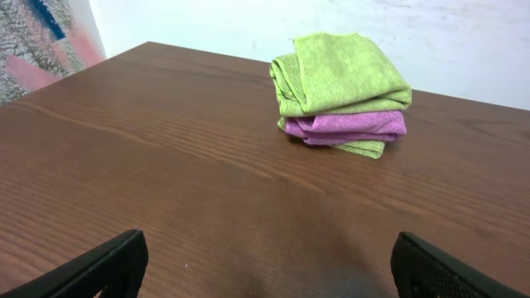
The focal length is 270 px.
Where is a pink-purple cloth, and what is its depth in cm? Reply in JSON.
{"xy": [325, 129], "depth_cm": 32.4}
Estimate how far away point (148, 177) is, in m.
0.324
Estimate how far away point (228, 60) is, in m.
0.625
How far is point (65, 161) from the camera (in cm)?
33.9
